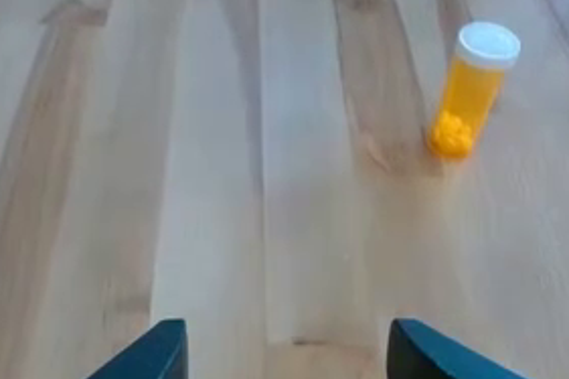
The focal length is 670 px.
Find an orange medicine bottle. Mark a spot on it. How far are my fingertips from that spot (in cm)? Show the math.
Where the fingertips would meet: at (307, 363), depth: about 10.9 cm
Orange medicine bottle: at (484, 55), depth: about 27.5 cm
Forward = object depth - fingertip depth = 27.5 - 10.9 = 16.6 cm
Right of the fingertips: about 9.0 cm
Down from the fingertips: about -9.9 cm
Straight-line distance = sqrt(forward^2 + right^2 + down^2) = sqrt(16.6^2 + 9.0^2 + (-9.9)^2) = 21.3 cm
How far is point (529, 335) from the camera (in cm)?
25.9
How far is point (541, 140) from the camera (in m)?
0.33
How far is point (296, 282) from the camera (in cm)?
27.2
